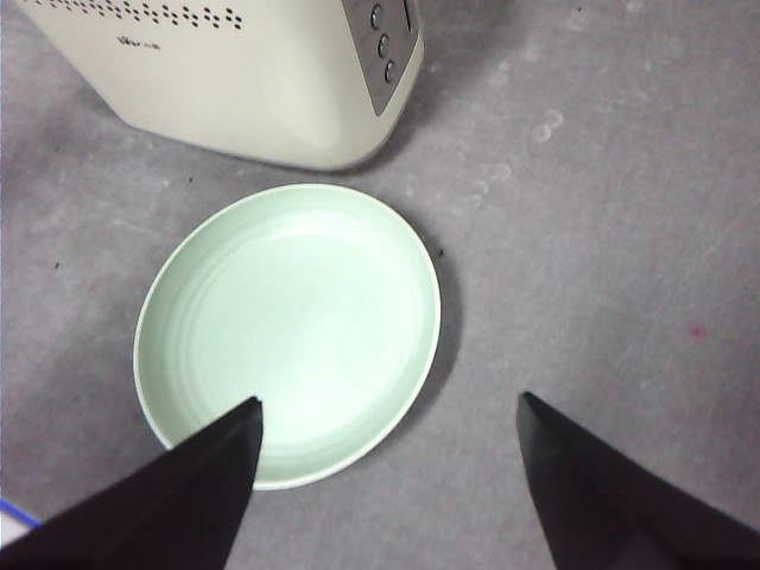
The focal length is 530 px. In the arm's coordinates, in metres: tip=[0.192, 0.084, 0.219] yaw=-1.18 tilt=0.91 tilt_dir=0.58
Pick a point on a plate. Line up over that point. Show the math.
Plate: pixel (291, 327)
Spot straight below the gripper: (473, 513)
Offset right in the picture: about -0.111 m
Offset up in the picture: about 0.115 m
Picture right, in the arm's axes = (cos(yaw), sin(yaw)) = (cos(-1.18), sin(-1.18)) = (0.381, -0.925)
Picture up, in the arm's axes = (-sin(yaw), cos(yaw)) = (0.925, 0.381)
Move = offset right * picture right + offset up * picture up = -0.111 * (0.381, -0.925) + 0.115 * (0.925, 0.381) = (0.064, 0.146) m
Target = tip + move = (0.192, 0.084) + (0.064, 0.146) = (0.256, 0.230) m
Distance to move = sqrt(0.064^2 + 0.146^2) = 0.159 m
Lined up before moving (within 0.02 m)? 0.159 >= 0.02, so no
